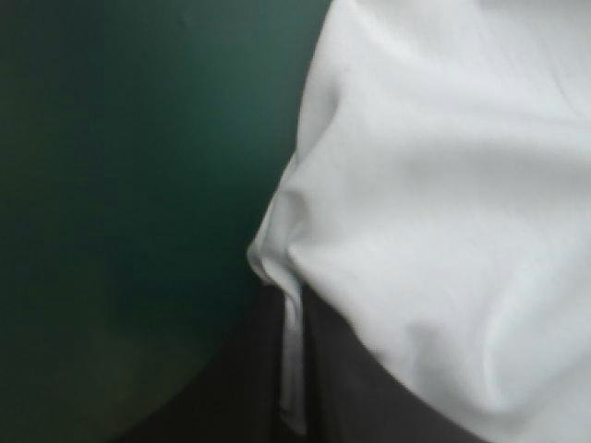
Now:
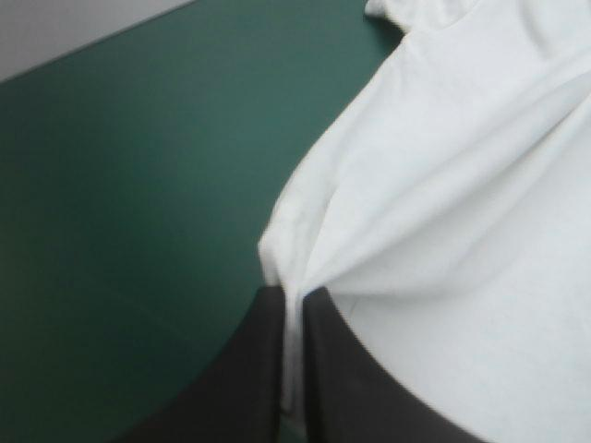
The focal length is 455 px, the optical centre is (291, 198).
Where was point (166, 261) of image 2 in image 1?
[50, 243]
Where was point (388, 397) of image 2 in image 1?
on the gripper
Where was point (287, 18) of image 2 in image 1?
out of view
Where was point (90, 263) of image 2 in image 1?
out of view
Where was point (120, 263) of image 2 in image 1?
out of view
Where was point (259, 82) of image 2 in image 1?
out of view
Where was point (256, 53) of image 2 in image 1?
out of view
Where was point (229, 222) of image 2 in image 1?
[268, 125]
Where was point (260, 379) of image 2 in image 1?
on the gripper
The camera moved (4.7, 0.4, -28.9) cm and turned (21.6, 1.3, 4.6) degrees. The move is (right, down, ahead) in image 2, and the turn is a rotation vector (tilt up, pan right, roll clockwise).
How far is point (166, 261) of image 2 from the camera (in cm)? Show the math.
Same point in image 1: (50, 243)
Lens distortion: small
Without the rotation = (50, 243) rotated by (-21.6, -1.3, -4.6) degrees = (17, 458)
Shift in y = 458 - 261 = 197 px
Pixels from centre = 458 - 198 = 260 px
Depth = (focal length × move down - pixels from centre × move ahead) / shift = (455 × 0.4 - 260 × (-28.9)) / 197 = (182 - (-7514)) / 197 = 7696 / 197 = 39.1 cm
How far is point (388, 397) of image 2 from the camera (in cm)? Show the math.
Same point in image 1: it moves with the camera, so can't triangulate
Depth by eye ≈ 7.0 cm
